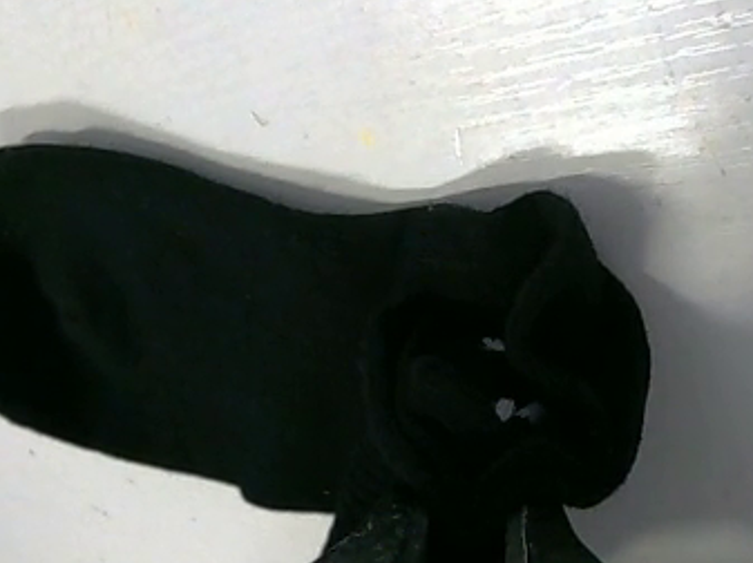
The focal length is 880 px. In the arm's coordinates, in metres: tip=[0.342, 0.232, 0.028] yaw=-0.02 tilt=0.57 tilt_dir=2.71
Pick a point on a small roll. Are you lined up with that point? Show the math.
Small roll: pixel (526, 363)
Where the gripper would land: (533, 414)
Gap right in the image: about 0.007 m
Gap up in the image: about 0.025 m
Image right, in the arm's axes = (cos(yaw), sin(yaw)) = (cos(-0.02), sin(-0.02)) = (1.000, -0.020)
Image up, in the arm's axes = (-sin(yaw), cos(yaw)) = (0.020, 1.000)
Move = gap right * image right + gap up * image up = 0.007 * (1.000, -0.020) + 0.025 * (0.020, 1.000) = (0.007, 0.025) m
New position = tip + move = (0.342, 0.232) + (0.007, 0.025) = (0.349, 0.257) m
Length of the move = sqrt(0.007^2 + 0.025^2) = 0.026 m
Lined up (within 0.02 m)? 0.026 >= 0.02, so no
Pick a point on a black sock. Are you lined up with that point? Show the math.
Black sock: pixel (159, 316)
Where the gripper would land: (533, 414)
Gap right in the image: about -0.086 m
Gap up in the image: about -0.001 m
Image right, in the arm's axes = (cos(yaw), sin(yaw)) = (cos(-0.02), sin(-0.02)) = (1.000, -0.020)
Image up, in the arm's axes = (-sin(yaw), cos(yaw)) = (0.020, 1.000)
Move = gap right * image right + gap up * image up = -0.086 * (1.000, -0.020) + (-0.001) * (0.020, 1.000) = (-0.086, 0.001) m
New position = tip + move = (0.342, 0.232) + (-0.086, 0.001) = (0.256, 0.233) m
Length of the move = sqrt((-0.086)^2 + 0.001^2) = 0.086 m
Lined up (within 0.02 m)? 0.086 >= 0.02, so no
